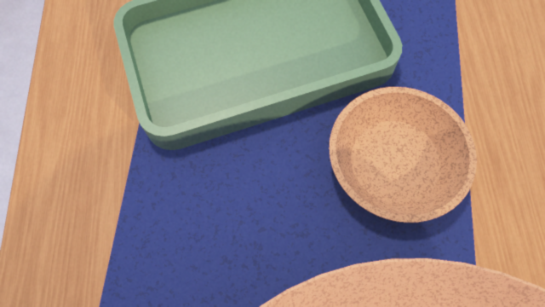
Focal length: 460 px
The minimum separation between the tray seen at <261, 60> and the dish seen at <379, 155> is 1.1 cm.
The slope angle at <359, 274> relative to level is 52 degrees.
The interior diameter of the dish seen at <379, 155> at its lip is 7.6 cm.
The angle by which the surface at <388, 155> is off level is 0 degrees.
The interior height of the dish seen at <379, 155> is 1.6 cm.
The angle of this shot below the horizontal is 68 degrees.
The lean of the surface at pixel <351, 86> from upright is 0 degrees.
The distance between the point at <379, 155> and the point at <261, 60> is 10.0 cm.
